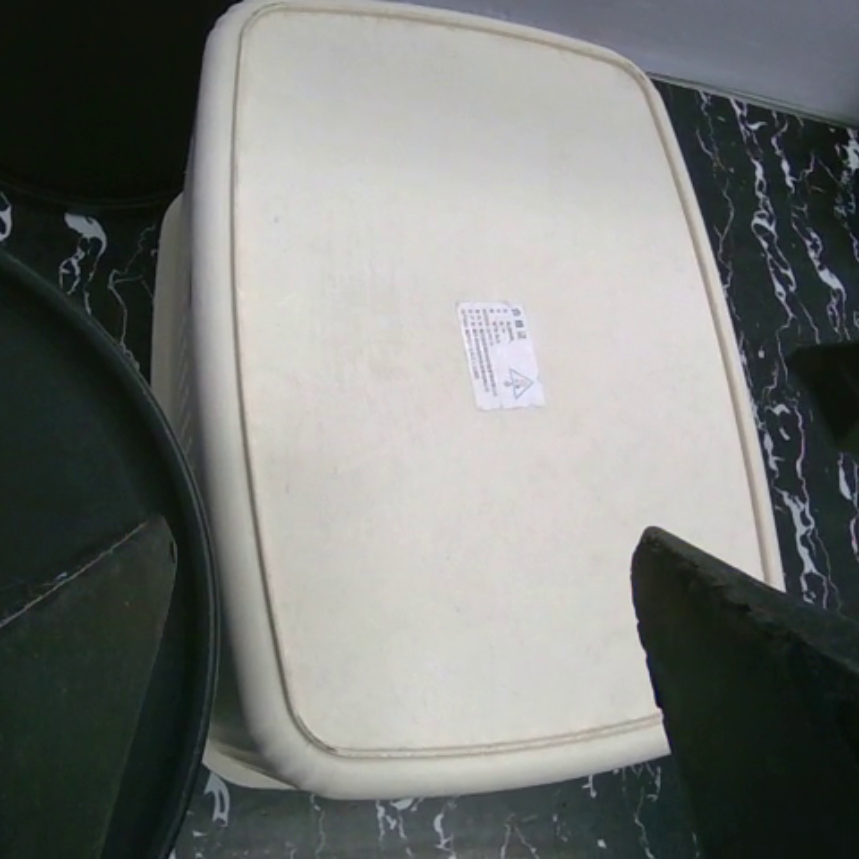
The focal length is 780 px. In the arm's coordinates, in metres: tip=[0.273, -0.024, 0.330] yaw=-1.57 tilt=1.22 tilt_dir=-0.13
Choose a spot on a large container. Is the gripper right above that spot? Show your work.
Large container: pixel (382, 215)
Going straight down, the gripper lands at: (281, 603)
Offset right in the image ≈ 0.032 m
Offset up in the image ≈ 0.160 m
Image right, in the arm's axes = (cos(yaw), sin(yaw)) = (cos(-1.57), sin(-1.57)) = (0.001, -1.000)
Image up, in the arm's axes = (-sin(yaw), cos(yaw)) = (1.000, 0.001)
Move = offset right × image right + offset up × image up = 0.032 × (0.001, -1.000) + 0.160 × (1.000, 0.001) = (0.160, -0.032) m
Goal = tip + move = (0.273, -0.024) + (0.160, -0.032) = (0.433, -0.056) m
Distance to move = √(0.160² + (-0.032)²) = 0.163 m
Lined up (within 0.02 m)? 0.163 ≥ 0.02, so no
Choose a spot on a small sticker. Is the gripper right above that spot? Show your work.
Small sticker: pixel (500, 353)
Going straight down, the gripper lands at: (281, 603)
Offset right in the image ≈ 0.084 m
Offset up in the image ≈ 0.105 m
Image right, in the arm's axes = (cos(yaw), sin(yaw)) = (cos(-1.57), sin(-1.57)) = (0.001, -1.000)
Image up, in the arm's axes = (-sin(yaw), cos(yaw)) = (1.000, 0.001)
Move = offset right × image right + offset up × image up = 0.084 × (0.001, -1.000) + 0.105 × (1.000, 0.001) = (0.105, -0.084) m
Goal = tip + move = (0.273, -0.024) + (0.105, -0.084) = (0.378, -0.108) m
Distance to move = √(0.105² + (-0.084)²) = 0.134 m
Lined up (within 0.02 m)? 0.134 ≥ 0.02, so no
